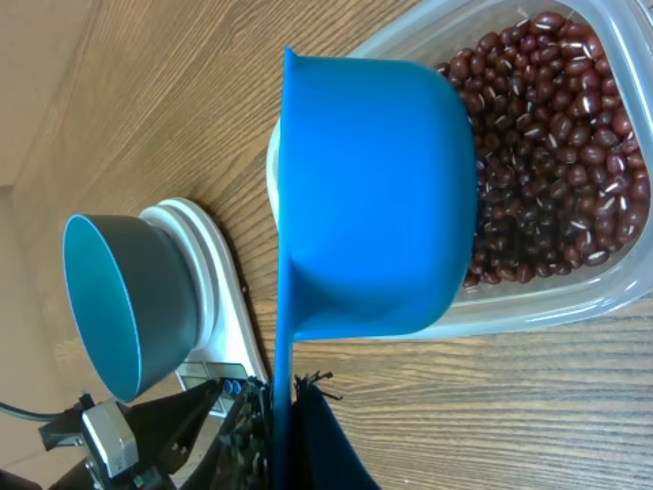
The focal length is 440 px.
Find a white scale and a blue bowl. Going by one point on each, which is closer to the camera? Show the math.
White scale: at (225, 355), depth ≈ 39.6 cm
Blue bowl: at (131, 294), depth ≈ 31.6 cm
Depths: 31.6 < 39.6
Answer: blue bowl
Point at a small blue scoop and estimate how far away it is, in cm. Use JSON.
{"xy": [400, 229], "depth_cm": 8.9}
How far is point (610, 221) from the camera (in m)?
0.139
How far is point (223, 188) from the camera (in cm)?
38.4
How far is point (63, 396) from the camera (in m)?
1.046
